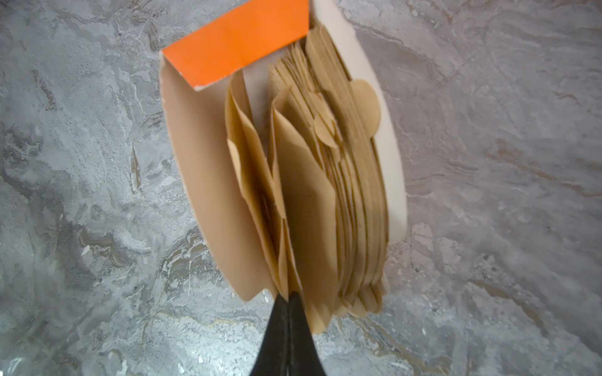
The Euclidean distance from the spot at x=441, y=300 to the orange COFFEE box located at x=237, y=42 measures 17.1 cm.
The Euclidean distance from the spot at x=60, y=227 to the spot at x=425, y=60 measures 40.2 cm.
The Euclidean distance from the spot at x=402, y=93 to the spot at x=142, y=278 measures 27.0 cm.
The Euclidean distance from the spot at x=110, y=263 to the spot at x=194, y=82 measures 22.1 cm.
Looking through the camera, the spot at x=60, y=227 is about 24.3 cm away.
